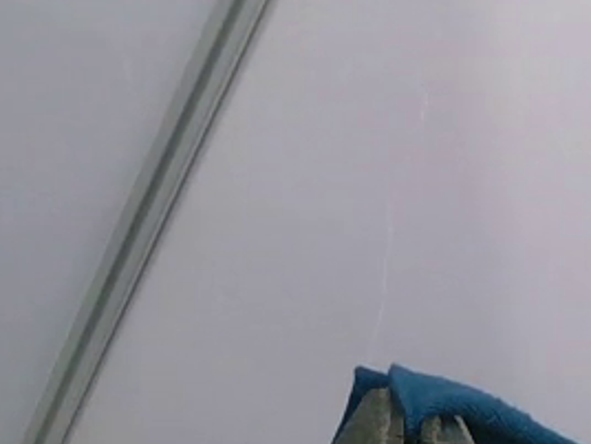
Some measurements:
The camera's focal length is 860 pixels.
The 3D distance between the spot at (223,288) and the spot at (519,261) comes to 25 cm.
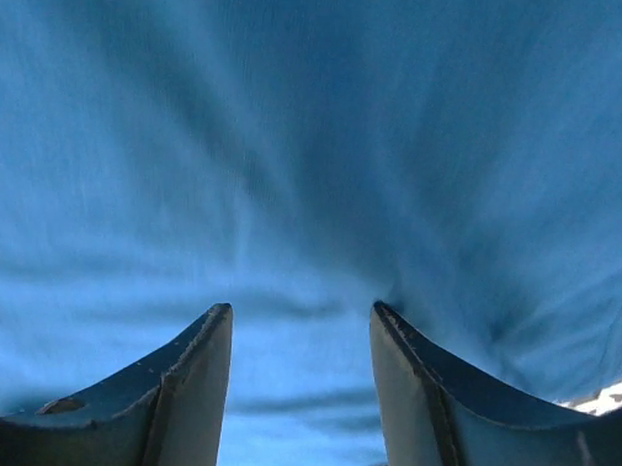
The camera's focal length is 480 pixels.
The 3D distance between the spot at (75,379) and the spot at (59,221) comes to 11 cm.
